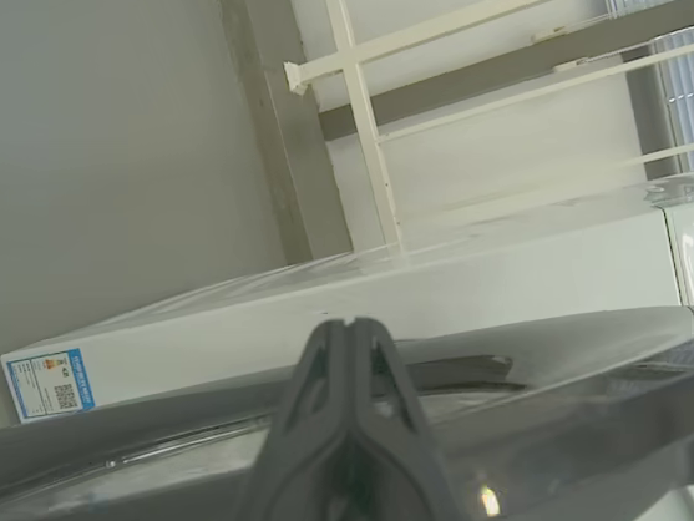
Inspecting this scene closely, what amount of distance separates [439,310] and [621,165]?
0.778 metres

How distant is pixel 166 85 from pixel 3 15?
30.7 centimetres

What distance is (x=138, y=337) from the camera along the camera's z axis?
592 mm

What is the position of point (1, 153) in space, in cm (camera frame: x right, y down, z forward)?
(-40.7, -12.5, 70.9)

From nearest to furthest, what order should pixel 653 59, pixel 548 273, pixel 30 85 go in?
pixel 548 273, pixel 30 85, pixel 653 59

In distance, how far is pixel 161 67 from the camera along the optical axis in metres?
1.020

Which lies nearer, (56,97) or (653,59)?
(56,97)

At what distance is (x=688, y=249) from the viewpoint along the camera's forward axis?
40.8cm

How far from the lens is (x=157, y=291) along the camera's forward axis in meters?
0.905

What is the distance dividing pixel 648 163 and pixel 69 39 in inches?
38.29

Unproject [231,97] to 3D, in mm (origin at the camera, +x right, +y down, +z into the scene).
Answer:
(-237, -327, 1214)

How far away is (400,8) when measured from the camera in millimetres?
1141

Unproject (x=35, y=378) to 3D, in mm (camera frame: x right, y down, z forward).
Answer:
(-332, 126, 654)

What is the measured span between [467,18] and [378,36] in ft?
0.605

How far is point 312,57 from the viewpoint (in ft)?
4.125

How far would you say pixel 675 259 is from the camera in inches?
16.07

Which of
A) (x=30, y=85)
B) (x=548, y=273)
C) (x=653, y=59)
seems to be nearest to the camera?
(x=548, y=273)

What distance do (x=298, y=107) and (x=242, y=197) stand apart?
0.222 metres

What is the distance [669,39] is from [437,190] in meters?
0.495

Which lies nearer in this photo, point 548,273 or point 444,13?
point 548,273

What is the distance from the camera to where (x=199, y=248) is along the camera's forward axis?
3.347 feet

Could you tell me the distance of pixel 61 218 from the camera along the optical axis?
76.9cm
